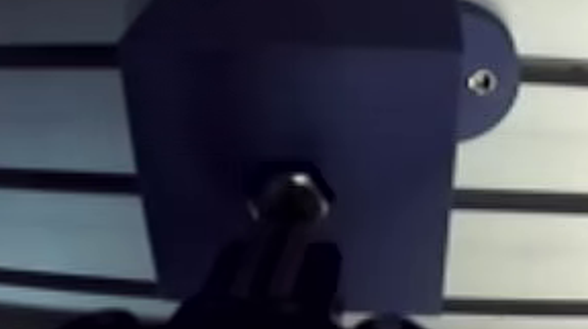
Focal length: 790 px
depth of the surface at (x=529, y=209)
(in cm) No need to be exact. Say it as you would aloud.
Twenty-six centimetres.
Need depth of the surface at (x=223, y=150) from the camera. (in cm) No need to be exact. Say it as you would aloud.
Seventeen centimetres.
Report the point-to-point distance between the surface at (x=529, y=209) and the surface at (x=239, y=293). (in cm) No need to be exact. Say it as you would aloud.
Fifteen centimetres.
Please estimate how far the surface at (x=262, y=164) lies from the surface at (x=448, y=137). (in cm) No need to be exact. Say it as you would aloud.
Four centimetres.
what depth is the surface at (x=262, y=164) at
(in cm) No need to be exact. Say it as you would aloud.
Seventeen centimetres.
